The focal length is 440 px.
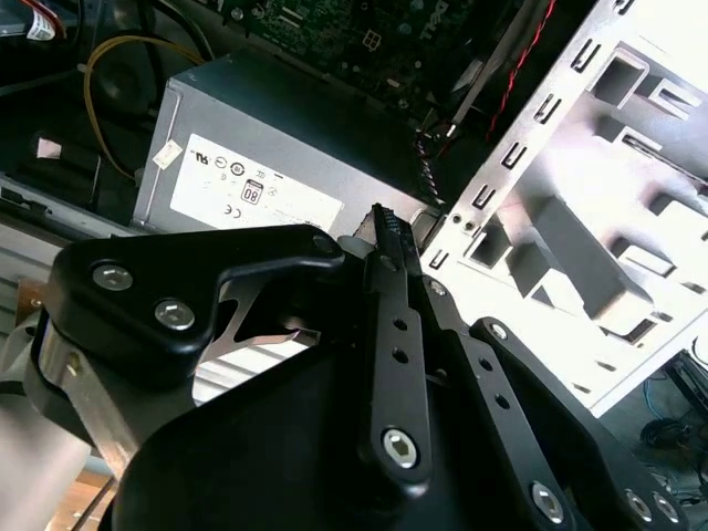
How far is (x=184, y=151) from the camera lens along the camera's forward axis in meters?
0.205

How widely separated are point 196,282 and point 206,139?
0.137 meters

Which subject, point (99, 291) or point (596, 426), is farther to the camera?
point (596, 426)

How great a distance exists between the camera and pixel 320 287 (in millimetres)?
113

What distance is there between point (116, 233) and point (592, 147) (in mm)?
344

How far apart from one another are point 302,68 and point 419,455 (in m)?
0.308

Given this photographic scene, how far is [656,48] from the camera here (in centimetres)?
31.1

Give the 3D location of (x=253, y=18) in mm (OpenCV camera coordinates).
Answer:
(-68, -169, 301)

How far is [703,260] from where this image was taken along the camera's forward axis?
40.4cm

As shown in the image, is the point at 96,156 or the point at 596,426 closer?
the point at 596,426

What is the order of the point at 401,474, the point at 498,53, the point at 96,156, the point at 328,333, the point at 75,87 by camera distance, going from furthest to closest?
the point at 75,87
the point at 96,156
the point at 498,53
the point at 328,333
the point at 401,474

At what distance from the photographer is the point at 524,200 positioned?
14.70 inches

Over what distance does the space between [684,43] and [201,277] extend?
1.250 feet

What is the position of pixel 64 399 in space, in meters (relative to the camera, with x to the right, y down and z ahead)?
(-0.056, 0.027, 0.084)

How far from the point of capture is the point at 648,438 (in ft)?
5.855

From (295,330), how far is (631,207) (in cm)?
36.7

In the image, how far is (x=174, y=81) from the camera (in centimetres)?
18.9

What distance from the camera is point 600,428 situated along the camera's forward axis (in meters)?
0.094

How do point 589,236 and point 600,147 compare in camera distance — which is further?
point 600,147

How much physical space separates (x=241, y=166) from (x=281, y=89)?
0.264 ft

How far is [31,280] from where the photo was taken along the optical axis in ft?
1.455

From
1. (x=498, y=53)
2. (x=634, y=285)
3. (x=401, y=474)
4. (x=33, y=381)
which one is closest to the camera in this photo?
(x=401, y=474)

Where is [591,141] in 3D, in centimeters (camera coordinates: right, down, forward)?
(18.8, -9.6, 34.3)
